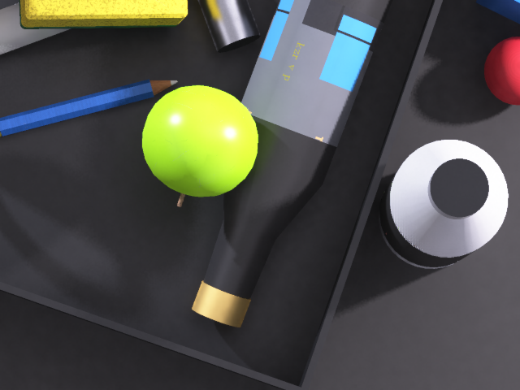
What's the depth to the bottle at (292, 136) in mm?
1149mm

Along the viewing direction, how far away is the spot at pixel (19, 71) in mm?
1214mm

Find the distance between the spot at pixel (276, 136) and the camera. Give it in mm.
1149mm

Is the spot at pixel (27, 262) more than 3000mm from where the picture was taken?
No

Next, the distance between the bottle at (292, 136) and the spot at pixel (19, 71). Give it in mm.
177mm

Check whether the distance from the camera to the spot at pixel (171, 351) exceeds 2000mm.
No

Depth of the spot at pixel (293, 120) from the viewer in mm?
1148mm

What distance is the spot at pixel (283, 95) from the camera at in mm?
1149mm

